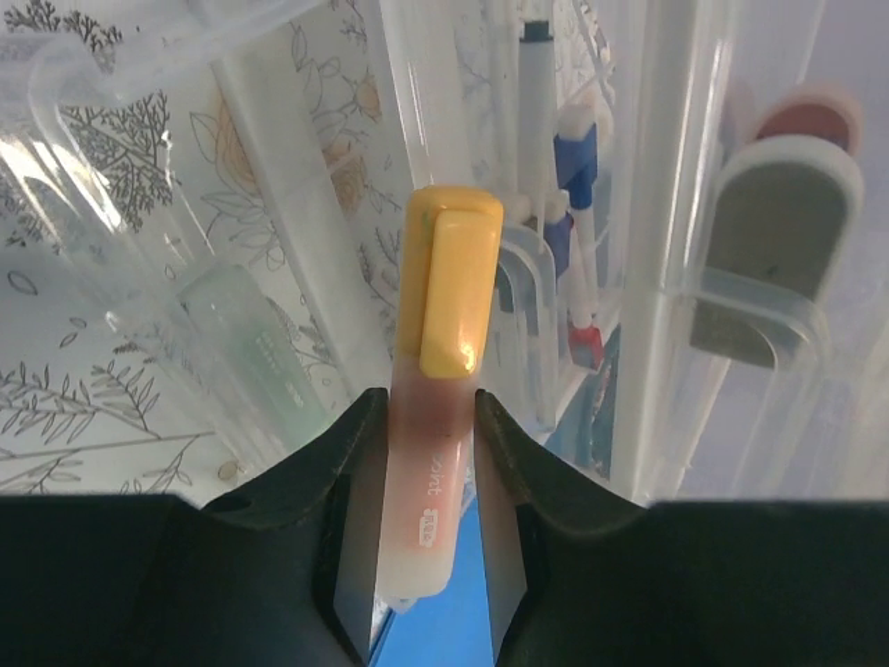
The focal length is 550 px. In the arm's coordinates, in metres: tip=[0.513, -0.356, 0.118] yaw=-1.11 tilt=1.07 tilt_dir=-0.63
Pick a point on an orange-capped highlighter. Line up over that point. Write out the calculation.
Orange-capped highlighter: at (454, 223)
Going straight down, the gripper lands at: (216, 329)
Offset right in the image: about -0.003 m
Offset up in the image: about 0.052 m
Image right, in the arm's axes = (cos(yaw), sin(yaw)) = (cos(-1.11), sin(-1.11)) = (0.445, -0.896)
Image up, in the arm's axes = (-sin(yaw), cos(yaw)) = (0.896, 0.445)
Move = offset right * image right + offset up * image up = -0.003 * (0.445, -0.896) + 0.052 * (0.896, 0.445) = (0.045, 0.026) m
Target = tip + move = (0.513, -0.356) + (0.045, 0.026) = (0.558, -0.330) m
Distance to move = sqrt(0.045^2 + 0.026^2) = 0.052 m
Lined up before moving (within 0.02 m)? 0.052 >= 0.02, so no
